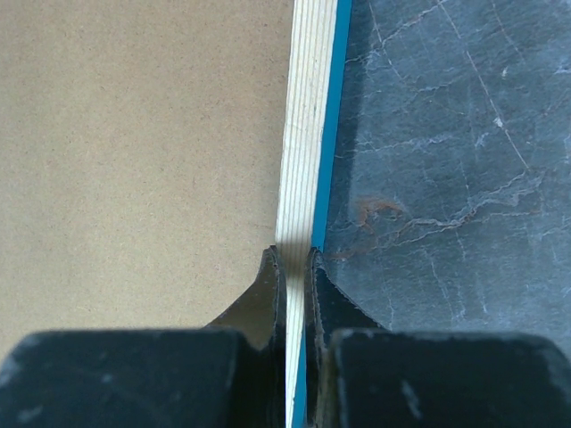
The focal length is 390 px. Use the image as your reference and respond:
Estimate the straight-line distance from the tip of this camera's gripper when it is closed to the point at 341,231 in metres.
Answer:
0.023

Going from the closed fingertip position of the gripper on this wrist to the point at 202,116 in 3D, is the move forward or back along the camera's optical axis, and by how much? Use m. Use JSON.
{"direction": "forward", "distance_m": 0.019}

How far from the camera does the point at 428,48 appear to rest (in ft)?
0.442

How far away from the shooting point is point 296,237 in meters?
0.144

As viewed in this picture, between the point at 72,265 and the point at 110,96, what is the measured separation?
9.5 centimetres

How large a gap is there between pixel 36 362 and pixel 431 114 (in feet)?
0.453

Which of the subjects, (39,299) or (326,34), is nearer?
(326,34)

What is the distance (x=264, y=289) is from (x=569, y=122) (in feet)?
0.377

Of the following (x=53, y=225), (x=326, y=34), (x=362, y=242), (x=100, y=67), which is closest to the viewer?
(x=326, y=34)

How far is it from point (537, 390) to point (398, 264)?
0.127m

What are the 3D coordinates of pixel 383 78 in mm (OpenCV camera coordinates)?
(37, -51, 142)

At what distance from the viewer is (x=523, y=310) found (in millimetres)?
141

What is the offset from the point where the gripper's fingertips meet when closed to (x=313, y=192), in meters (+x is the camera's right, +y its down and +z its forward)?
(0.006, -0.025, -0.005)

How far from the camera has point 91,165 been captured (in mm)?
197

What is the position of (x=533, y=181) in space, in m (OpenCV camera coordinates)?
(0.088, -0.011, 0.131)

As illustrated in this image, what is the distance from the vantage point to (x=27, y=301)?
23.4 centimetres

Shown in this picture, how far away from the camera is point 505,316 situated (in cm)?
14.4

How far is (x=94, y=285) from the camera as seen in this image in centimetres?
21.2

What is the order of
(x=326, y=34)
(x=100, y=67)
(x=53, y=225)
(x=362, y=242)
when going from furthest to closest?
(x=53, y=225) → (x=100, y=67) → (x=362, y=242) → (x=326, y=34)

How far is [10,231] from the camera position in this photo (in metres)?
0.227

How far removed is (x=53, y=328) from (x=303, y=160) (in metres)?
0.189

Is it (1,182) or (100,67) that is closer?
(100,67)

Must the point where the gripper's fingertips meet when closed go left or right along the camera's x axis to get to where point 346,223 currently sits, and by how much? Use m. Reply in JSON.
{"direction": "right", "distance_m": 0.020}

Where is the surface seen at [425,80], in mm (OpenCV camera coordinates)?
(51, -48, 137)

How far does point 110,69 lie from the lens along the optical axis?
0.182 m

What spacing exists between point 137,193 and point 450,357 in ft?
0.592

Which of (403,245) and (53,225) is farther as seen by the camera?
(53,225)
